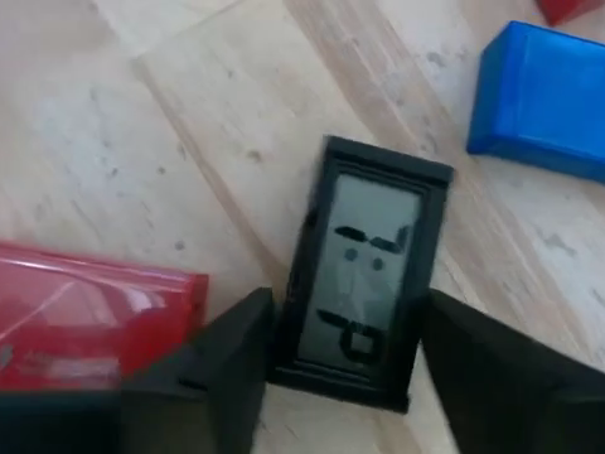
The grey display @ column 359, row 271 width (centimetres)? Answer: 2
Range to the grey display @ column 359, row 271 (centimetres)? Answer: 10
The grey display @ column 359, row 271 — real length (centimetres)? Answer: 5
